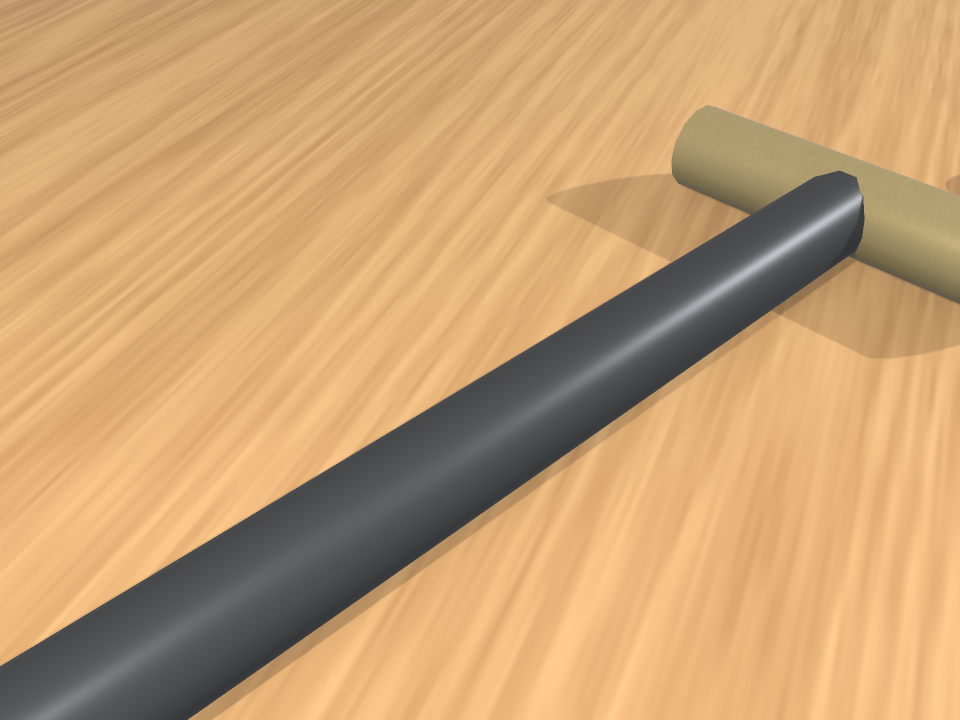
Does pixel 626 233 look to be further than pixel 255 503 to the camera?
Yes

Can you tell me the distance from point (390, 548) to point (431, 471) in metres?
0.017

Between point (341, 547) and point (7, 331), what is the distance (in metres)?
0.143

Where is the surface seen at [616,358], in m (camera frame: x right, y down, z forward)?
(0.031, 0.000, 0.226)

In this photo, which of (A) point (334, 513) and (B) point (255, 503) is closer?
(A) point (334, 513)

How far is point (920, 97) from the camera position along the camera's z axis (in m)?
0.391

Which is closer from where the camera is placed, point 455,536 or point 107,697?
point 107,697

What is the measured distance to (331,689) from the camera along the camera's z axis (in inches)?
7.31

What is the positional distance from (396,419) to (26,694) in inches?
4.26

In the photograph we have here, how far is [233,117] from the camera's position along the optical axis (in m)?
0.381

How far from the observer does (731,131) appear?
31.1 centimetres

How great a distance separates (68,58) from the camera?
16.89 inches

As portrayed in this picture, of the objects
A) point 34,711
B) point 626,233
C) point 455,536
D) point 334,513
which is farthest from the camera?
point 626,233

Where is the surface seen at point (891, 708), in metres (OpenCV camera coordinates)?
(0.074, 0.063, 0.182)

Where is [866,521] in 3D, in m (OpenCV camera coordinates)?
(0.083, 0.035, 0.218)

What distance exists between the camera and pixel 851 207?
0.918 ft

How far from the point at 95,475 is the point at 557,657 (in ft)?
0.373

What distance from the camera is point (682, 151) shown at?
32.0 cm

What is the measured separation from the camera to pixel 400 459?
0.646 feet

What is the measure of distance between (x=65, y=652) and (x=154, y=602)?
1.5 centimetres

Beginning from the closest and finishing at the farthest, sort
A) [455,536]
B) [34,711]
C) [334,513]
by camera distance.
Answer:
[34,711], [334,513], [455,536]

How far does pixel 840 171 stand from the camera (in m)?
0.290
